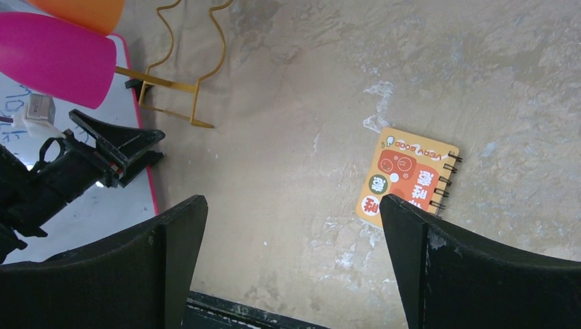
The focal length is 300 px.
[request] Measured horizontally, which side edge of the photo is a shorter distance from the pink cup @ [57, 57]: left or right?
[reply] left
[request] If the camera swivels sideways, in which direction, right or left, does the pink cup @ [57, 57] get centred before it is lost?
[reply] left
